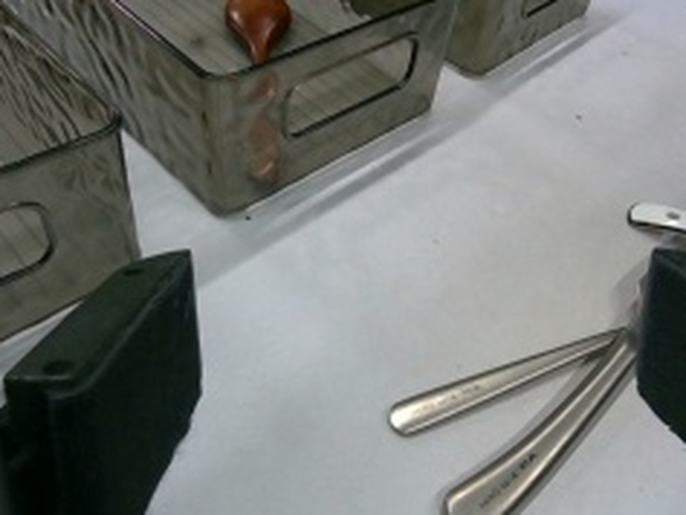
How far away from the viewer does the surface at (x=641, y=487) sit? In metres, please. 0.227 metres.
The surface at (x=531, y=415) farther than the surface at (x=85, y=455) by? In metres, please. 0.175 metres.
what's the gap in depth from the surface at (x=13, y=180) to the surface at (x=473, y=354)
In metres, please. 0.063 metres.
